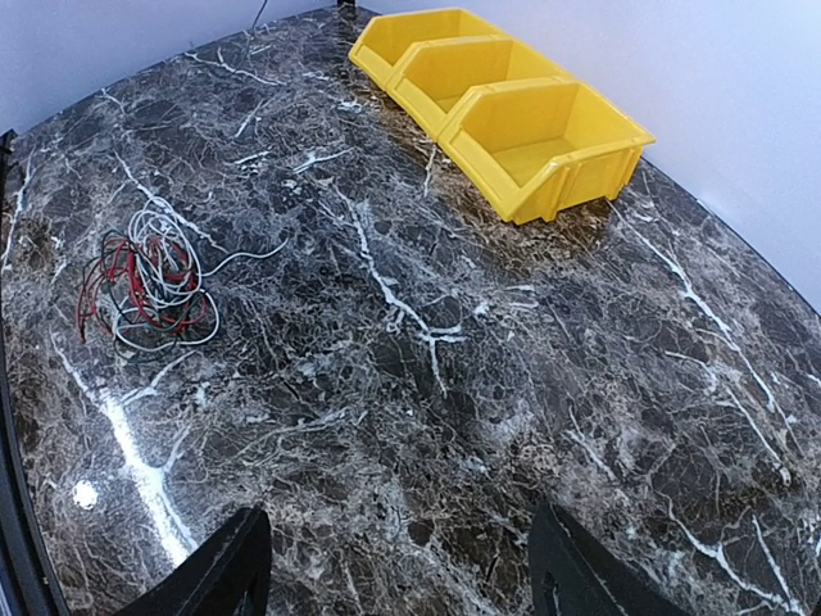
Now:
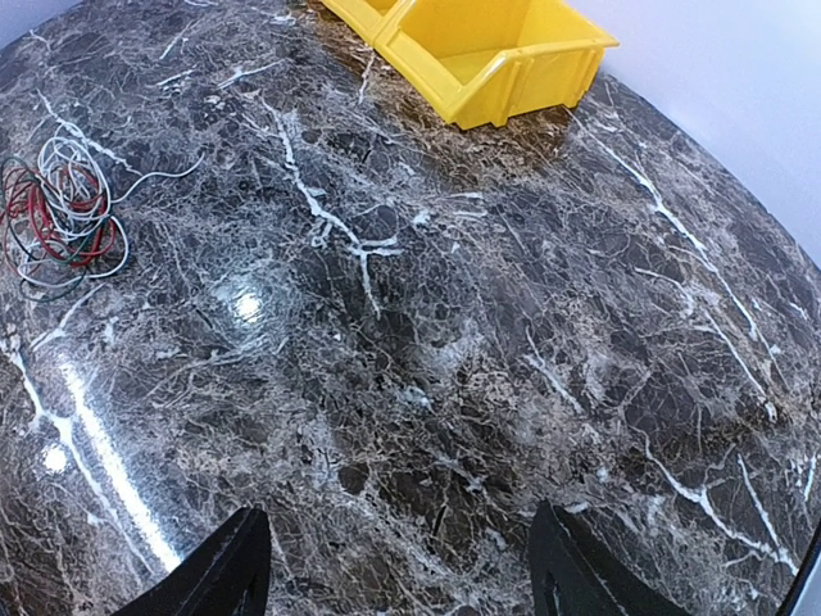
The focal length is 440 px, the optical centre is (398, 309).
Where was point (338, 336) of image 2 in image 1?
[410, 412]
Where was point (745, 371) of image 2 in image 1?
[762, 440]
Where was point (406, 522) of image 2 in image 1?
[463, 570]
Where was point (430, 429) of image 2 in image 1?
[486, 492]
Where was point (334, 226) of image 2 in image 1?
[406, 314]
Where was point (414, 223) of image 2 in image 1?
[476, 314]
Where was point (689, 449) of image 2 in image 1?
[708, 511]
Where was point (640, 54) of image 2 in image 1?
[675, 141]
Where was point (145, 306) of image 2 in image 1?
[235, 375]
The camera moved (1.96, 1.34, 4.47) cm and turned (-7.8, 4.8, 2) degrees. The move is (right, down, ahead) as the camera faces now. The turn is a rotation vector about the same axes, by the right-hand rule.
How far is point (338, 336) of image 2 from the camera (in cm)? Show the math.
Same point in image 1: (410, 412)
Lens distortion: small
With the camera's turn undone = (410, 412) rotated by (7.8, -4.8, -2) degrees = (376, 351)
Disparity in x = 376 − 338 = 38 px
Pixels from centre = 376 − 398 = -22 px
Depth = (focal length × move right − pixels from centre × move ahead) / disparity = (440 × 1.96 − (-22) × 4.47) / 38 = (862.4 − (-98.34)) / 38 = 960.74 / 38 = 25.3 cm
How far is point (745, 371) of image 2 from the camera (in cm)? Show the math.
Same point in image 1: (762, 440)
Lens distortion: too large to triangulate
Depth by eye ≈ 25.7 cm
